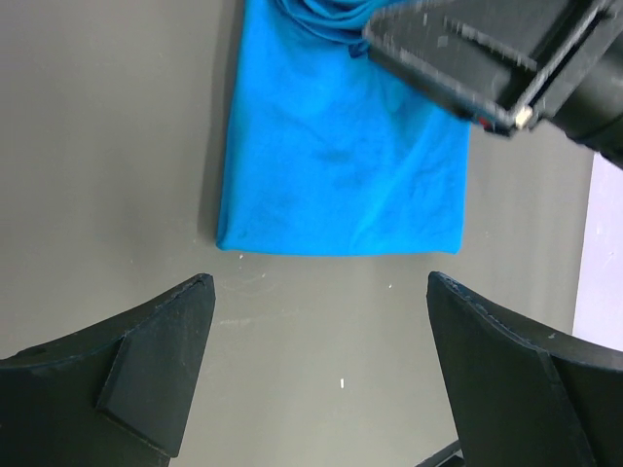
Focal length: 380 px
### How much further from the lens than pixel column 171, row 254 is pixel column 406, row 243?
105 mm

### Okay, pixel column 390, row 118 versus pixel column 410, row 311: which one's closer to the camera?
Pixel column 390, row 118

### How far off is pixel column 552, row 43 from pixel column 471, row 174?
239 mm

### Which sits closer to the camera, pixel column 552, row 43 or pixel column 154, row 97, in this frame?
Pixel column 552, row 43

